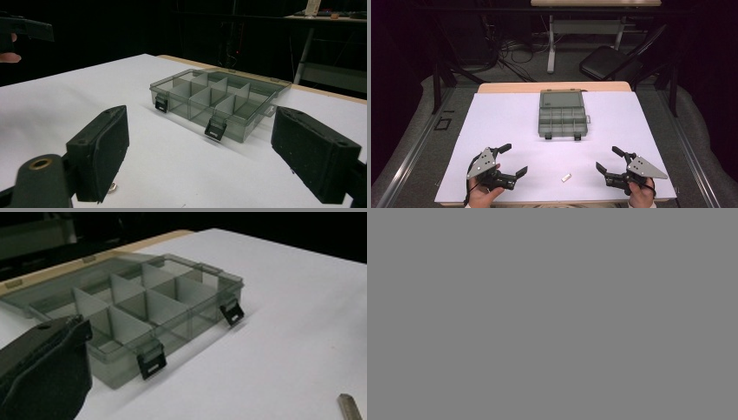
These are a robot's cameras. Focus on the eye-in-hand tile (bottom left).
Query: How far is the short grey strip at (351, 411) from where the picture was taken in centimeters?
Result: 24.0 centimeters
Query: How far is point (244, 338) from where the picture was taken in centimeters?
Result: 34.3 centimeters
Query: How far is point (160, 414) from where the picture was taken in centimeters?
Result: 25.5 centimeters
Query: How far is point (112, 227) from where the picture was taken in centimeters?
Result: 213.9 centimeters
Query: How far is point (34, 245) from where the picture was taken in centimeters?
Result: 160.3 centimeters
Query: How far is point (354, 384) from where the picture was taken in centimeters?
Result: 27.5 centimeters
